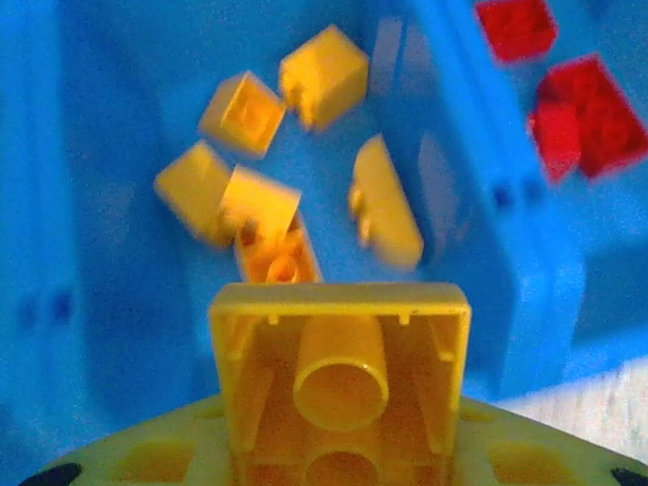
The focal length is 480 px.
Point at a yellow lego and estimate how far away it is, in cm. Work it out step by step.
Pixel: (324, 77)
Endpoints: (288, 105), (361, 51)
Size in pixels = sqrt((361 - 288)**2 + (105 - 51)**2) = 91 px
True size ~ 5.1 cm
Distance from the camera = focal length * true size / size in pixels = 480 * 5.1 / 91 = 26.9 cm
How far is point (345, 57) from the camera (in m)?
0.26
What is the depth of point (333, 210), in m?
0.27
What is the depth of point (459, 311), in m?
0.06
